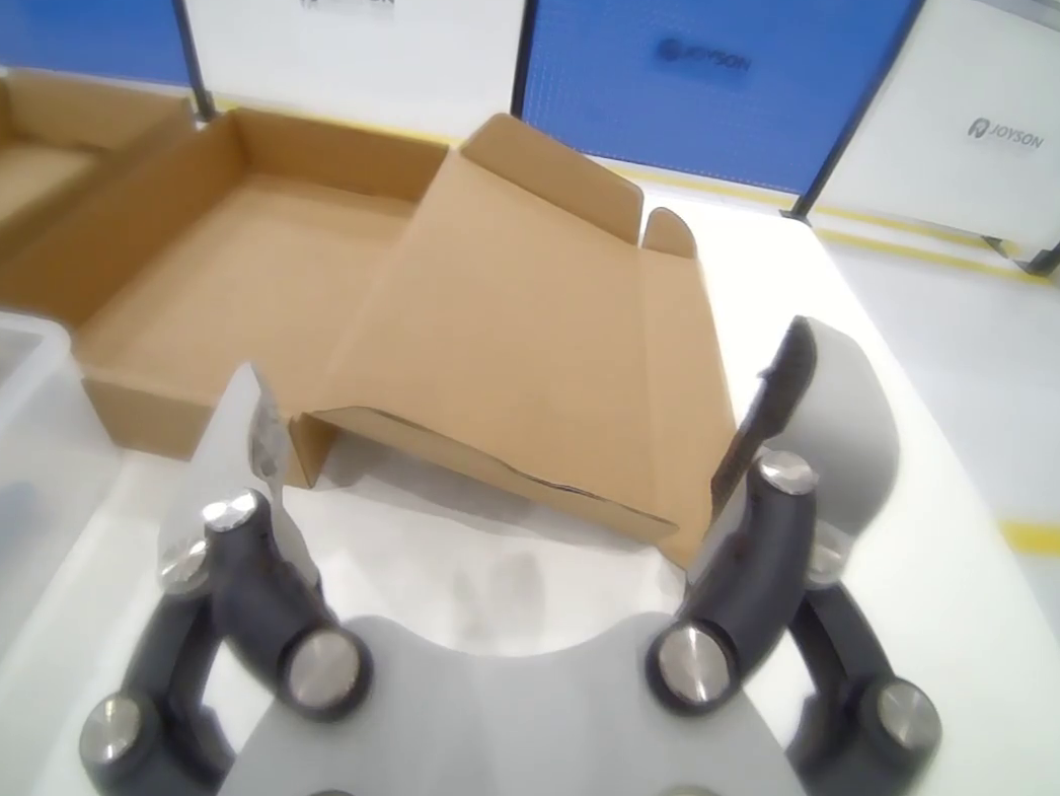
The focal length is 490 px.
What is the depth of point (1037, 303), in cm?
243.8
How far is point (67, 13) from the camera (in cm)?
207.1
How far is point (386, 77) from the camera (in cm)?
220.4
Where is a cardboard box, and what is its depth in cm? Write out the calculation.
Location: (477, 307)
Edge pixels: (54, 225), (721, 366)
Size in pixels = sqrt((721 - 54)**2 + (366 - 225)**2) = 682 px
Real size ~ 48.9 cm
Distance = focal length * real size / size in pixels = 490 * 48.9 / 682 = 35.1 cm
